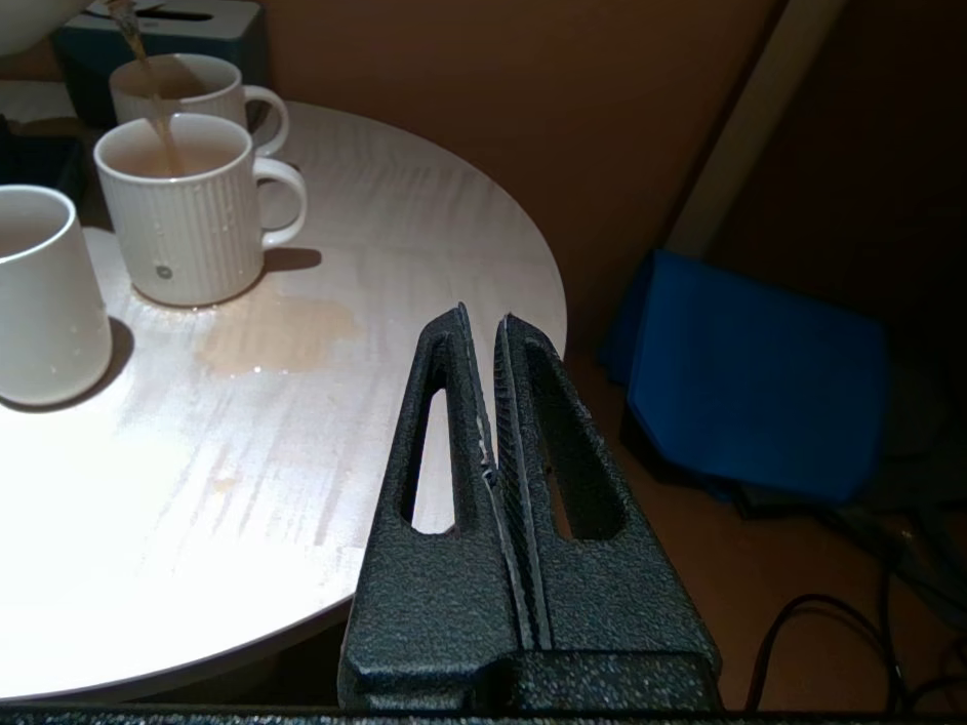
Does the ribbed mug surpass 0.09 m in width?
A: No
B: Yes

B

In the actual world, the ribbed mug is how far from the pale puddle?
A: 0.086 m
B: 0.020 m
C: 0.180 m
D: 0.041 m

A

